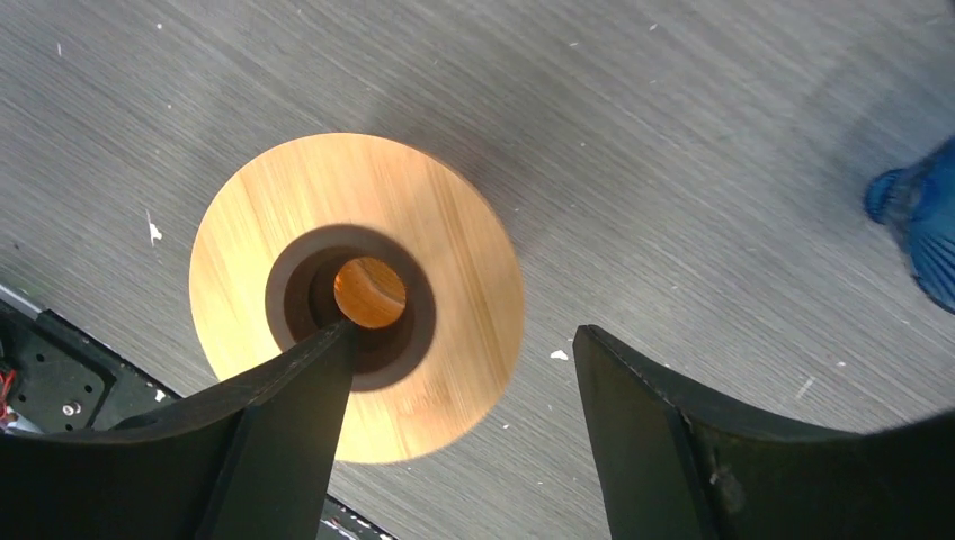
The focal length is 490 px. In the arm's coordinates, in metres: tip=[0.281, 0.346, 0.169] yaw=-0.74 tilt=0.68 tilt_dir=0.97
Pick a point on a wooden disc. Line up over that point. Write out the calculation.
Wooden disc: pixel (342, 201)
Where the gripper would land: (467, 320)
Error right in the picture ≈ -0.041 m
Error up in the picture ≈ 0.039 m
Picture right, in the arm's axes = (cos(yaw), sin(yaw)) = (cos(-0.74), sin(-0.74)) = (0.738, -0.674)
Picture up, in the arm's axes = (-sin(yaw), cos(yaw)) = (0.674, 0.738)
Move = error right · picture right + error up · picture up = -0.041 · (0.738, -0.674) + 0.039 · (0.674, 0.738) = (-0.004, 0.056) m
Target = tip + move = (0.281, 0.346) + (-0.004, 0.056) = (0.277, 0.402) m
Length of the move = √((-0.004)² + 0.056²) = 0.056 m
Lined up to begin with (within 0.02 m)? 0.056 ≥ 0.02, so no
